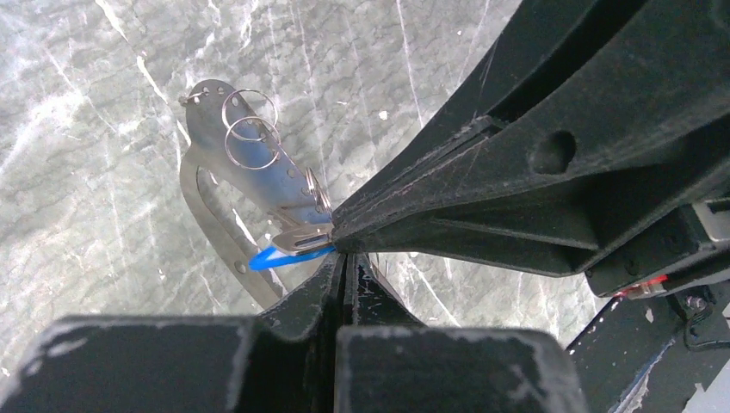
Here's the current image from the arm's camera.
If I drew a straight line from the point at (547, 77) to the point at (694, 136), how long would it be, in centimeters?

3 cm

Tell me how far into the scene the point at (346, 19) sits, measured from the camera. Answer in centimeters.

About 25 cm.

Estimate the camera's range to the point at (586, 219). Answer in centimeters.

I'd say 10 cm.

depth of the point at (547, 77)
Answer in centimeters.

The camera is 8 cm from the point at (547, 77).

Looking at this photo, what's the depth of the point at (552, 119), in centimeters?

Close to 7 cm.

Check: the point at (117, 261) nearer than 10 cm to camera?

no

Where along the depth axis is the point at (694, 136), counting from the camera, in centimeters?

The camera is 6 cm from the point at (694, 136).

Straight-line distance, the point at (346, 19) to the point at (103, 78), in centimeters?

Around 15 cm.

